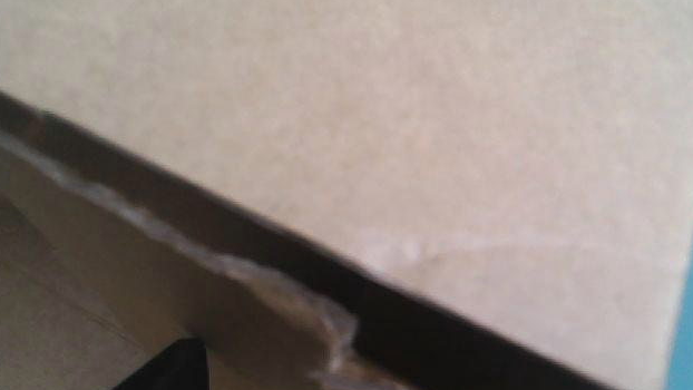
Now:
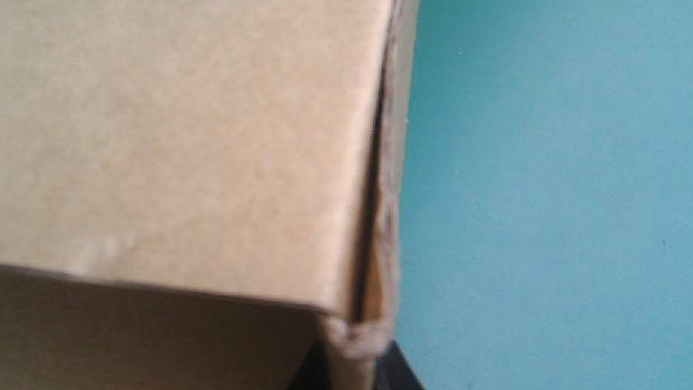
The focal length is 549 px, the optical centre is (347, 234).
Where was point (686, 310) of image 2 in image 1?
out of view
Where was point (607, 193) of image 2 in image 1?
hidden
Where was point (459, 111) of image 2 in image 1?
hidden
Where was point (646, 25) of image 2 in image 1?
out of view
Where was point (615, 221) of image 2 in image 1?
hidden
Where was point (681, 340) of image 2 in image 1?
out of view
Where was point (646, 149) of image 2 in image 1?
out of view
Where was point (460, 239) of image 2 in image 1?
hidden
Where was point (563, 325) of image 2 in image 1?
hidden
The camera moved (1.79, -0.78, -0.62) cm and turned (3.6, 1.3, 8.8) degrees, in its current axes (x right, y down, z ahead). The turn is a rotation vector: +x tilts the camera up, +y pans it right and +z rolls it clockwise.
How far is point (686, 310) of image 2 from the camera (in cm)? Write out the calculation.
Match in image 1: out of view, so can't triangulate
Depth by eye ~ 25.4 cm
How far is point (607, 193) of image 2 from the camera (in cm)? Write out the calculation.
Match in image 1: hidden, so can't triangulate
Depth by eye ~ 27.9 cm
